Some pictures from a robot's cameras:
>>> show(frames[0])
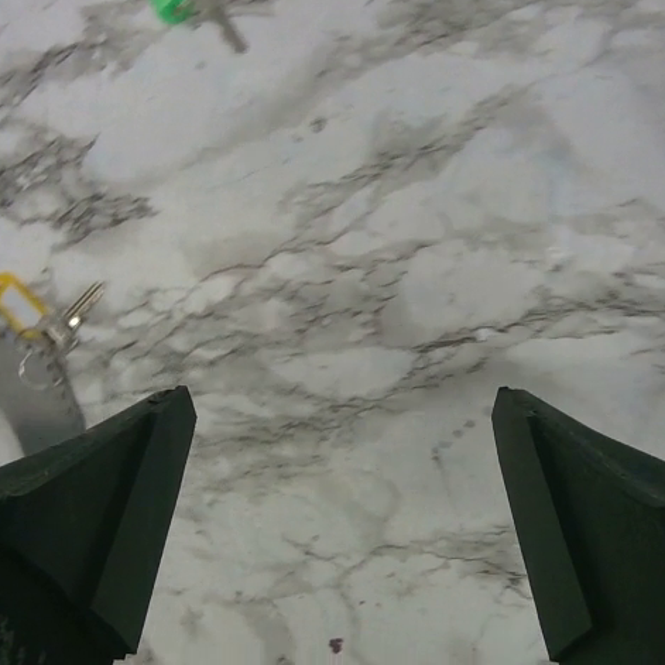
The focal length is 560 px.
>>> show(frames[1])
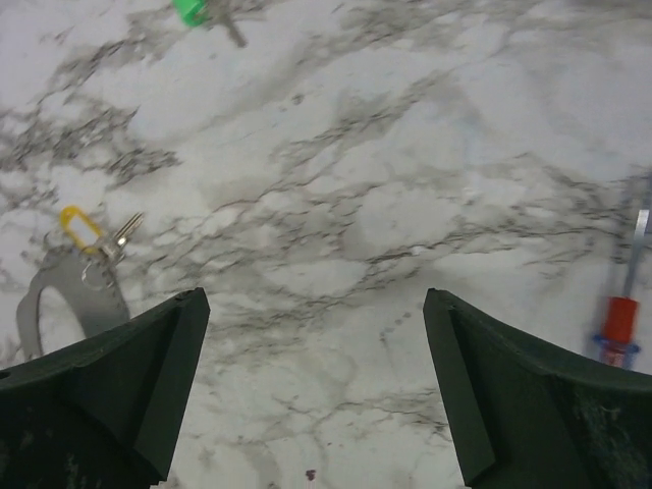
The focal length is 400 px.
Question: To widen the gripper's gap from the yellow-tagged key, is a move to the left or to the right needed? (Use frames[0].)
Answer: Right.

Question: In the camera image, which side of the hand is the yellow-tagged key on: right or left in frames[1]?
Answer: Left.

